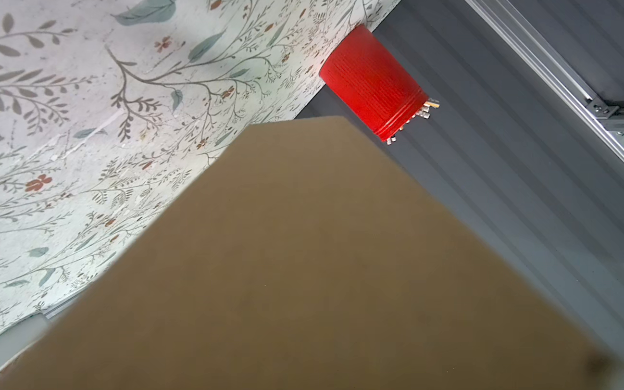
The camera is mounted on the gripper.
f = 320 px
what is distance of the spot at (367, 48) to the camera
Close to 0.498 m.

please estimate depth for the spot at (598, 301)
Looks like 0.764 m.

Estimate the distance between the camera and the spot at (135, 139).
Estimated at 0.221 m.

camera to the spot at (100, 65) longer than camera to the spot at (596, 236)?
no

Depth to the spot at (448, 38), please.
0.702 m or so.

Depth to the spot at (97, 114), please.
I'd estimate 0.167 m.

Length of the straight line joining the spot at (97, 114) and the spot at (367, 48)?
~0.426 m

how far is the spot at (100, 65) from the spot at (135, 139) in real life
Looks like 0.087 m.

